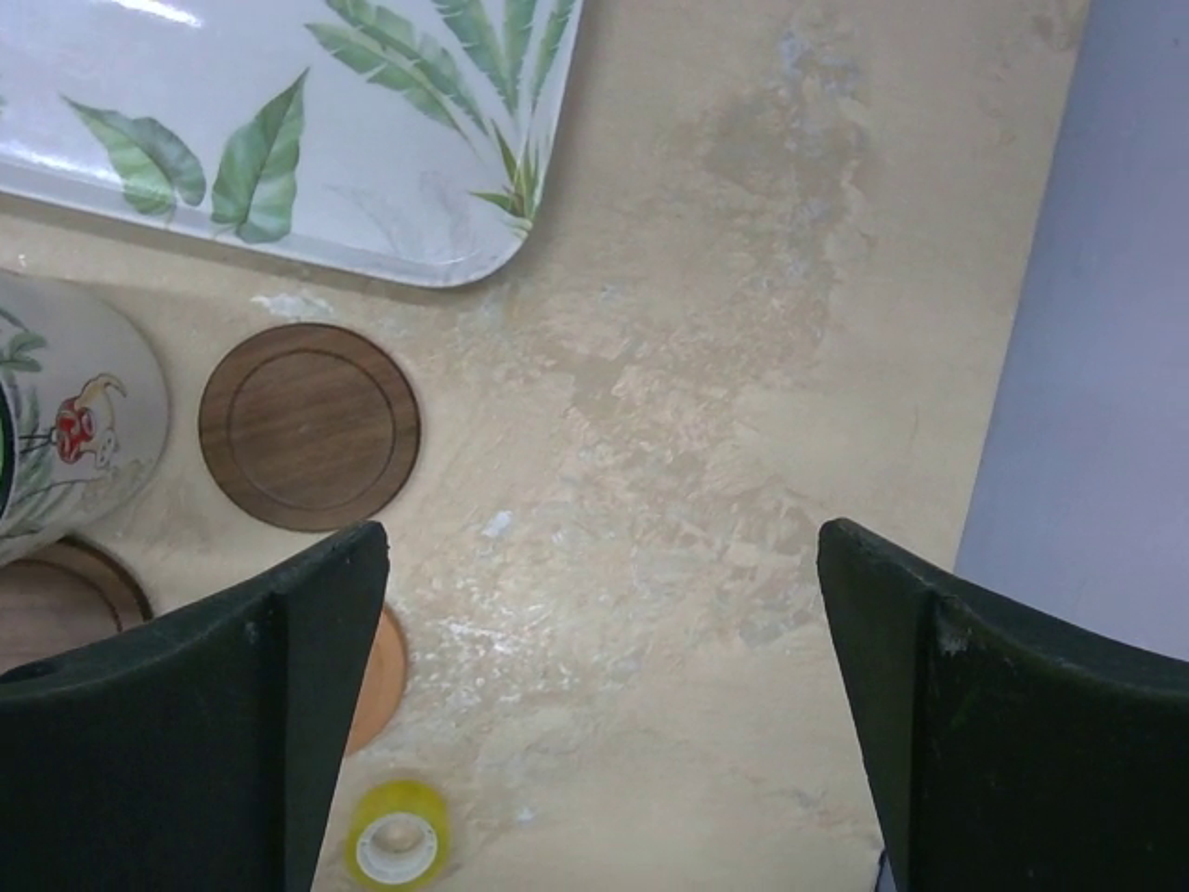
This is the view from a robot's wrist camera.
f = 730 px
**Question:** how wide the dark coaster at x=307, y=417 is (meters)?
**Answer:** 0.090 m

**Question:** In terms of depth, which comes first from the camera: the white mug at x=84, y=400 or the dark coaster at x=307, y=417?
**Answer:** the white mug

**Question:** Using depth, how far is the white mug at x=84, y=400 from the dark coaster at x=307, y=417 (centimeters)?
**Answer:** 9.0 cm

